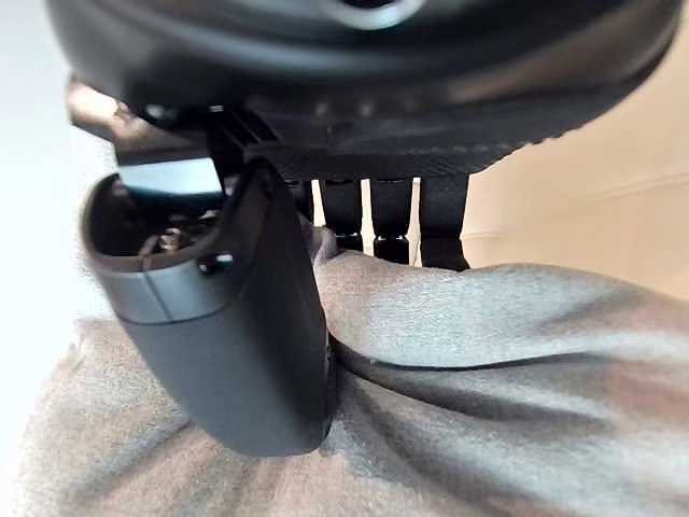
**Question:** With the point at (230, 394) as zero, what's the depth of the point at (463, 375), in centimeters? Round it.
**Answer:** 2cm

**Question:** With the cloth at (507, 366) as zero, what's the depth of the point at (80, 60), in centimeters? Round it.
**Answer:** -4cm

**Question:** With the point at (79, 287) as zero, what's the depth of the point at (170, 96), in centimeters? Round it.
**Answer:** -5cm

